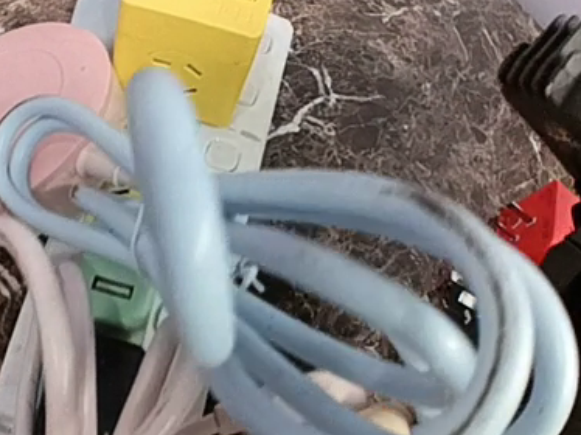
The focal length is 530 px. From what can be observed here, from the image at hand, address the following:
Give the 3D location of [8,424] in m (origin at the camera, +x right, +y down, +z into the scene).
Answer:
(-0.111, 0.080, 0.178)

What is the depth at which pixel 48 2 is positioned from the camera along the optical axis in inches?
11.16

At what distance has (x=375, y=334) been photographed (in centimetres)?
28.0

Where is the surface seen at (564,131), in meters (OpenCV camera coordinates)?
(0.062, -0.021, 0.110)

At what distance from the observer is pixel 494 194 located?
1.253 feet

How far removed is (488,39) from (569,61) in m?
0.44

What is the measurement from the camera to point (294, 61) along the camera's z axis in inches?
13.61

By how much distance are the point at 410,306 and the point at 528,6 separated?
0.70m

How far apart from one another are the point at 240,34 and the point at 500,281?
164 millimetres

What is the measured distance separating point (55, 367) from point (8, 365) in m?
0.10

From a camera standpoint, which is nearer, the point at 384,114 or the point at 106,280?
the point at 106,280

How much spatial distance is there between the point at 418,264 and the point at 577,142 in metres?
0.21

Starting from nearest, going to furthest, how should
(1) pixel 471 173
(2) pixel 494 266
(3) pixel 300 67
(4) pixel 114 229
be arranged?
(2) pixel 494 266 < (4) pixel 114 229 < (3) pixel 300 67 < (1) pixel 471 173

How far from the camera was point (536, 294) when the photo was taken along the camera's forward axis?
0.263ft

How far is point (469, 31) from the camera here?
481mm

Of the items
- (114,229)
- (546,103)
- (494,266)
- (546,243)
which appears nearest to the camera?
(494,266)

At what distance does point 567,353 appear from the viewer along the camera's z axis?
8.0cm

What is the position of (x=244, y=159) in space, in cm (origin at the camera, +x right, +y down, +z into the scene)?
(-2.2, -2.8, 25.8)

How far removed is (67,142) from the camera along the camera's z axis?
17.8 centimetres

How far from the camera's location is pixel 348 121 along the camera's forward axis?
0.34 metres

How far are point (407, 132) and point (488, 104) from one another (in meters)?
0.12

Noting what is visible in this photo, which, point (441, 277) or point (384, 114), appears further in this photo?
point (384, 114)
